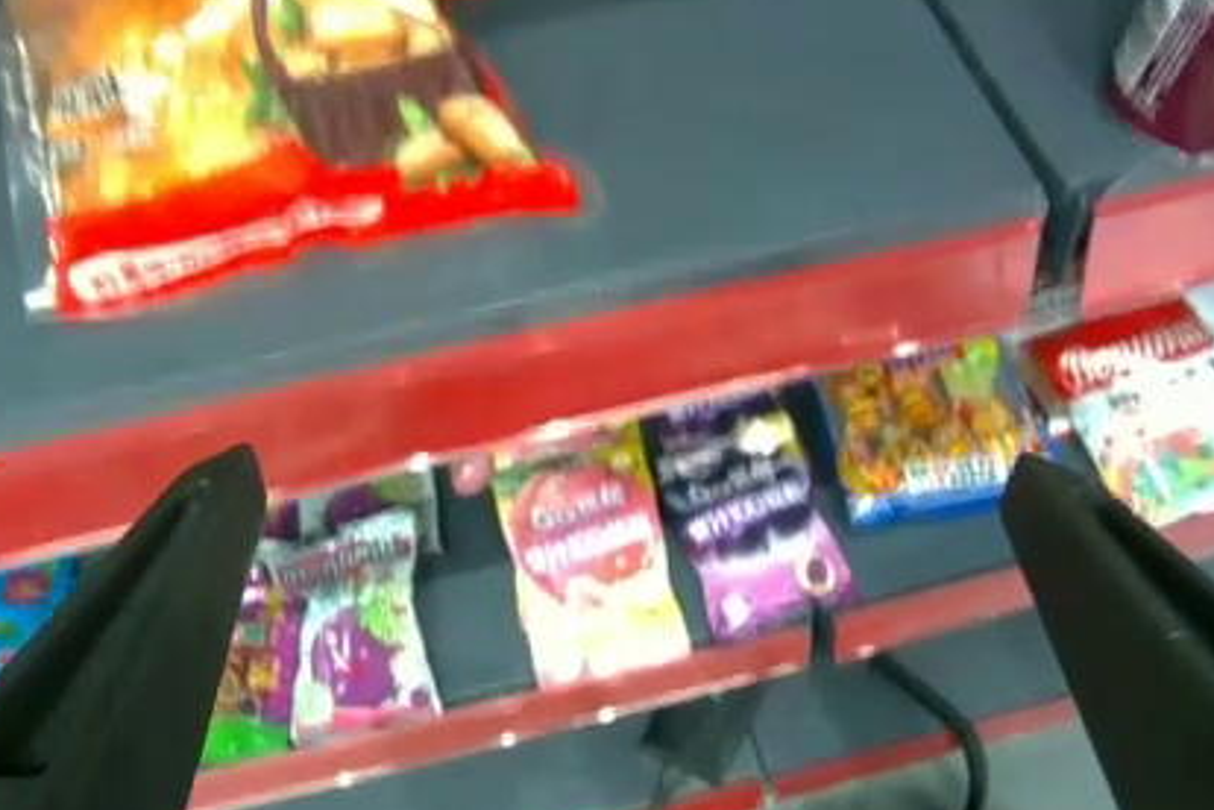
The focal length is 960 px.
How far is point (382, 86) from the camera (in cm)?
29.1
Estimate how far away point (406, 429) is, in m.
0.320
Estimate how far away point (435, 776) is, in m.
1.029
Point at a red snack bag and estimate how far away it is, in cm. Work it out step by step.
Pixel: (253, 118)
Endpoints: (15, 153), (498, 96)
Apparent size = sqrt((498 - 15)^2 + (153 - 96)^2) = 486 px
True size ≈ 15.7 cm
Distance = focal length * true size / apparent size = 960 * 15.7 / 486 = 31.0 cm
